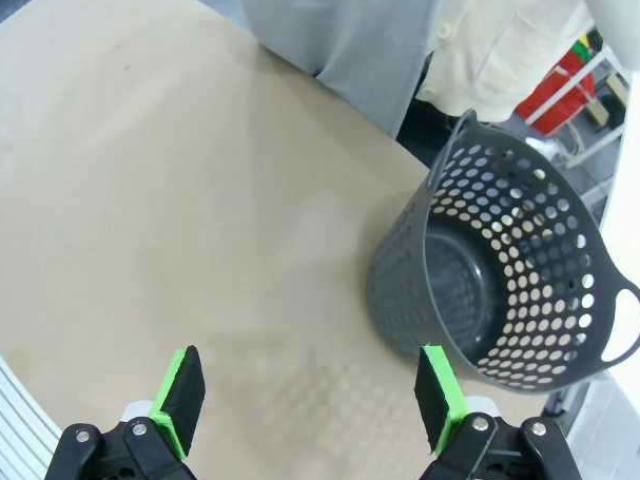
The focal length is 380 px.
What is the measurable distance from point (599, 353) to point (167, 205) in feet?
1.726

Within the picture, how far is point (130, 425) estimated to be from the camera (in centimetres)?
8.4

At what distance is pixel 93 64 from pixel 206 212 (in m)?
0.328

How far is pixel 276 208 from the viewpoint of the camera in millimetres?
484

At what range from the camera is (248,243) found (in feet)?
1.517

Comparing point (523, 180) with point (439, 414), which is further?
point (523, 180)

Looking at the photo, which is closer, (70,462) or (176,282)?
(70,462)

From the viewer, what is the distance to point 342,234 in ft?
1.619

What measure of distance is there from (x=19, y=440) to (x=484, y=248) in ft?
2.211

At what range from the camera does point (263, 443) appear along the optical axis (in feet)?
1.295

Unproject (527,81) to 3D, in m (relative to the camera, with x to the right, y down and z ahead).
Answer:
(0.293, -0.225, 0.454)

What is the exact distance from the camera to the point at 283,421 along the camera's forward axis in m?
0.408

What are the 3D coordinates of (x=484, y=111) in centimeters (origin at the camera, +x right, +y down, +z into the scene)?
(25.0, -19.7, 52.4)

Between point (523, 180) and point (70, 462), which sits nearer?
point (70, 462)

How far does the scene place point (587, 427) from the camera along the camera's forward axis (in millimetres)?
1229

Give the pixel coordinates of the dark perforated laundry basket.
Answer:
(506, 292)

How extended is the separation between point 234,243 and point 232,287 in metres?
0.055

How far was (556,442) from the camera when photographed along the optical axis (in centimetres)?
7.6
